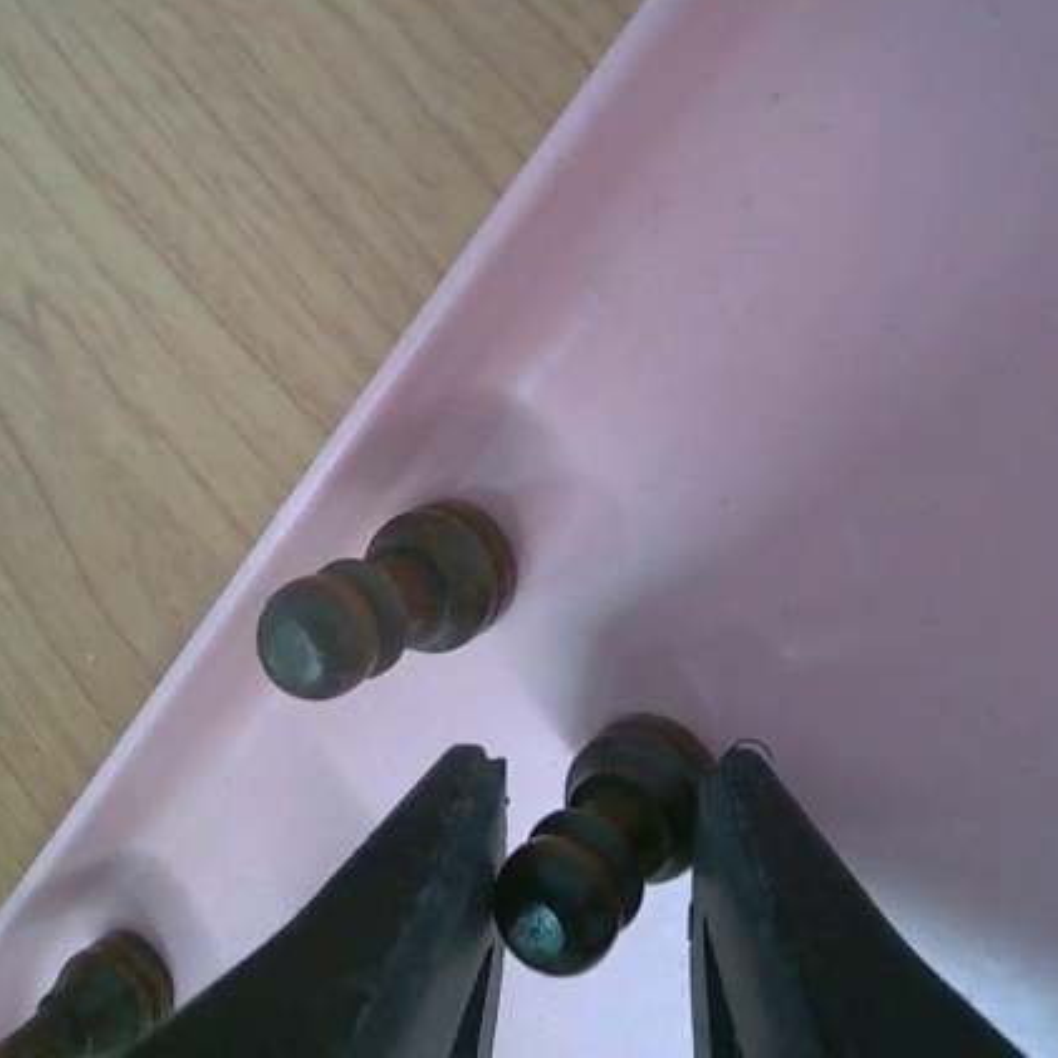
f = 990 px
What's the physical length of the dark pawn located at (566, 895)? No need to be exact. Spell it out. Three centimetres
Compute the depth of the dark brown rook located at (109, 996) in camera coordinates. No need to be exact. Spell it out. Fourteen centimetres
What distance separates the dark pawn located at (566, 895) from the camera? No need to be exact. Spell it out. Eight centimetres
